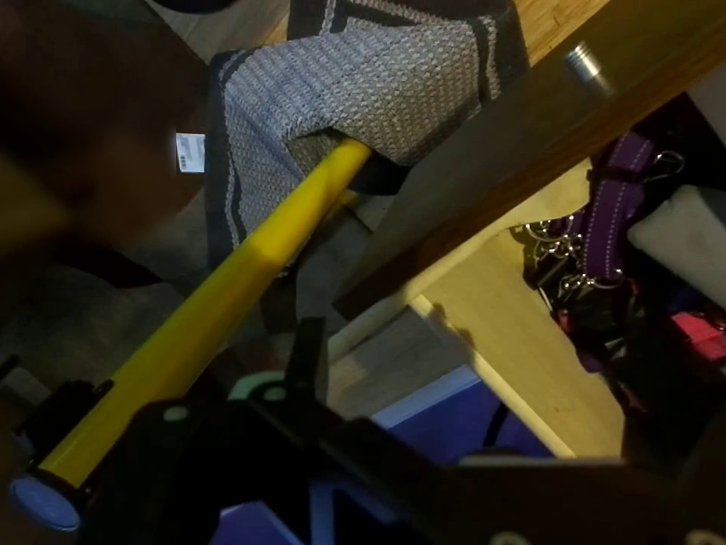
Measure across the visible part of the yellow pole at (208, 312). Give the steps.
Real size ≈ 6.0 cm
Edges: (191, 296), (230, 334)
Size in the image = √((230 − 191)² + (334 − 296)²) = 54 px
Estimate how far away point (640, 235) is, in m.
0.37
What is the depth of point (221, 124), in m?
1.30
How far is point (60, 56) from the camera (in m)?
1.39
